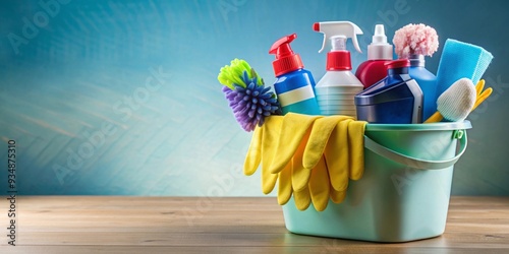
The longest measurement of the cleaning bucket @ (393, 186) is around 31 cm.
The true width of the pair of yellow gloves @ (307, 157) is 18 cm.
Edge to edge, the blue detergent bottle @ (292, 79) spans 6 cm.
